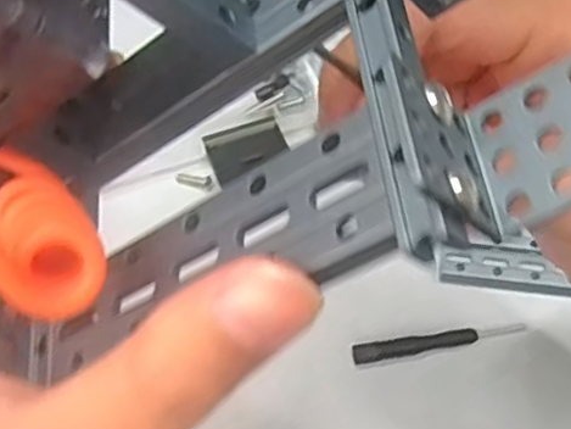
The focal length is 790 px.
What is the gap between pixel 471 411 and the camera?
0.312 metres

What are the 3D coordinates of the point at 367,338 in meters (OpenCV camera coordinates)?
(0.033, 0.051, 0.325)

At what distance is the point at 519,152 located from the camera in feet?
0.407

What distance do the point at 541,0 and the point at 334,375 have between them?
0.182 meters

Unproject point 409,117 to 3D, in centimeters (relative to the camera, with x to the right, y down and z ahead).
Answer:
(1.8, -1.4, 11.5)

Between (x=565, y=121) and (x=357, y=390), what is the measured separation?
0.216 metres

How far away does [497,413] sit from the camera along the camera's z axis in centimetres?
31.0

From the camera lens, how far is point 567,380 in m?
0.317

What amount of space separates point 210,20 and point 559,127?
6.3cm

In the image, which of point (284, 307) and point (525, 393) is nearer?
point (284, 307)

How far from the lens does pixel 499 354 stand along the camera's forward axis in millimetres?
321

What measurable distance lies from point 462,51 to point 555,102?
0.073 meters

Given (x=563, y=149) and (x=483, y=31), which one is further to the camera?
(x=483, y=31)

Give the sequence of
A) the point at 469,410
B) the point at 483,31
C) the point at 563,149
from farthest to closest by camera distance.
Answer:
the point at 469,410
the point at 483,31
the point at 563,149

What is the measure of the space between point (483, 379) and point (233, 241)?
8.22 inches

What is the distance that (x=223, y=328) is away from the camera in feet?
0.398

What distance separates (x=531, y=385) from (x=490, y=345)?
2.2 cm

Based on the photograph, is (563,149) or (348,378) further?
(348,378)

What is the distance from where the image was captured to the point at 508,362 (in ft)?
1.047

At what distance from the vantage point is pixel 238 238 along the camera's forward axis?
0.137m

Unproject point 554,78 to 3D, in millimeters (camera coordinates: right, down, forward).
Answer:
(43, -22, 124)

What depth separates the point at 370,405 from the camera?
12.46 inches

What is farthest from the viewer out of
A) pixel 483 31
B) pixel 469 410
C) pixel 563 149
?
pixel 469 410
